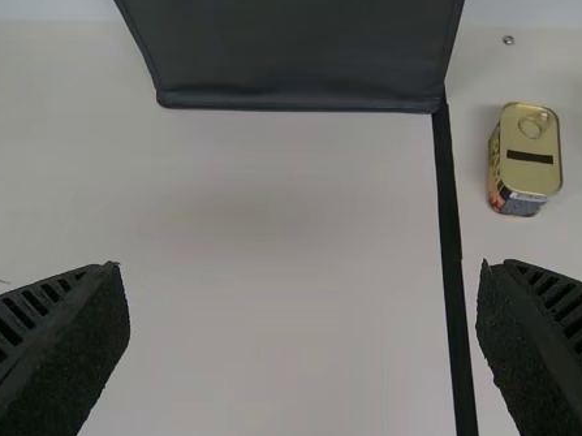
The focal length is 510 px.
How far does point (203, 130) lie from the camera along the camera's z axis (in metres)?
0.540

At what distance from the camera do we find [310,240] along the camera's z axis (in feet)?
1.556

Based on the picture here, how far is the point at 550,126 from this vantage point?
460 mm

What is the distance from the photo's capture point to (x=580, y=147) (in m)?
0.502

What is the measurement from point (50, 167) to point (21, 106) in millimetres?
91

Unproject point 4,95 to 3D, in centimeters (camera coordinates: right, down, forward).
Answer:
(-30.5, -13.0, 58.0)

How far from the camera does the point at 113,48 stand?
0.602 metres

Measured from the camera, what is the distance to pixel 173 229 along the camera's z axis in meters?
0.490

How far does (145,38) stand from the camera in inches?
18.98

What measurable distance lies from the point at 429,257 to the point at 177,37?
0.301 m

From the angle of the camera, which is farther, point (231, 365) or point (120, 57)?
point (120, 57)

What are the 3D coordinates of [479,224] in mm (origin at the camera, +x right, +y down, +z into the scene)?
(179, 6, 470)

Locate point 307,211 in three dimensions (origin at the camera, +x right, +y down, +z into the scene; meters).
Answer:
(0.017, -0.006, 0.488)

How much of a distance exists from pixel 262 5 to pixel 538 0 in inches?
12.80

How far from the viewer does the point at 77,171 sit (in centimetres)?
52.9

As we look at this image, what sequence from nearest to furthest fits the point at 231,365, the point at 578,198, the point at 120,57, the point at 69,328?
the point at 69,328, the point at 231,365, the point at 578,198, the point at 120,57

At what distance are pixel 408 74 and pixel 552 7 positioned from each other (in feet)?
0.694

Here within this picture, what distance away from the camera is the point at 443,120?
0.528 metres

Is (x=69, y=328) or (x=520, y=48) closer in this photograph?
(x=69, y=328)

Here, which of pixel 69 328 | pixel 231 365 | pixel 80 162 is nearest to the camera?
pixel 69 328

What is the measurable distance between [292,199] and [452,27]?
211mm

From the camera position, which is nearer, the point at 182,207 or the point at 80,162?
the point at 182,207
